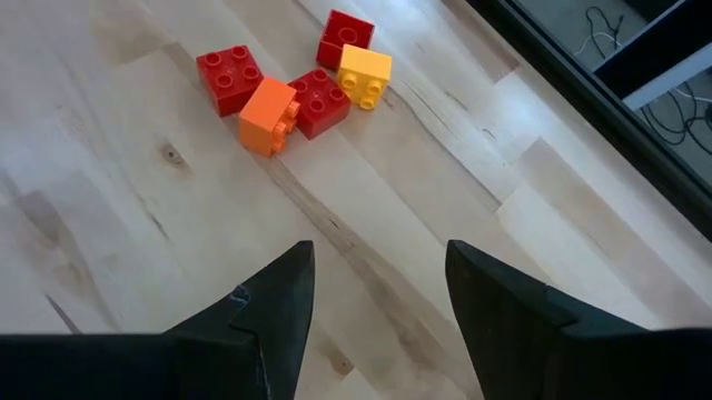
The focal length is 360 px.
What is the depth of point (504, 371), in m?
0.07
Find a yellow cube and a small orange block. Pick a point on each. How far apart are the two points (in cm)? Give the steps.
Yellow cube: pixel (364, 67), depth ~ 22.2 cm
Small orange block: pixel (268, 115), depth ~ 19.5 cm
Offset in the image plane ~ 6.3 cm
Depth offset = 22.2 - 19.5 = 2.7 cm
Straight-line distance = sqrt(offset in the image plane**2 + depth offset**2) = sqrt(6.3**2 + 2.7**2) = 6.9 cm
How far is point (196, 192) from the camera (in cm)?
20.2
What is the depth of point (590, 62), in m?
1.68
